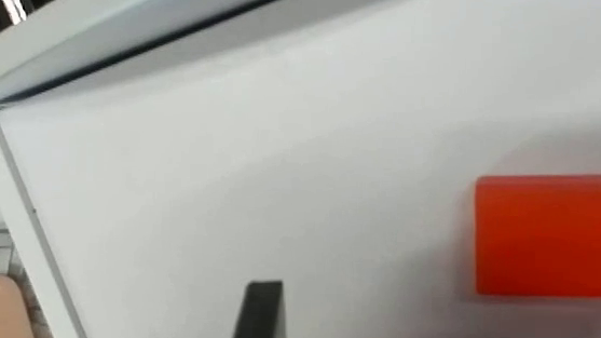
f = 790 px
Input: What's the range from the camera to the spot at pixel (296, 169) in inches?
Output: 8.8 in
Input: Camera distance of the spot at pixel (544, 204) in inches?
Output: 7.6 in
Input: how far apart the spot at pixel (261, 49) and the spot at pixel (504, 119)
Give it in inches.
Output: 2.7 in
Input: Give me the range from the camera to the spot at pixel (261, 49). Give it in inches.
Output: 8.7 in
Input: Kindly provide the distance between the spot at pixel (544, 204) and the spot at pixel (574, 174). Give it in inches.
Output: 0.6 in
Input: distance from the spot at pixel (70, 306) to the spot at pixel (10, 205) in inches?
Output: 1.4 in
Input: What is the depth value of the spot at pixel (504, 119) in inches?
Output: 8.1 in
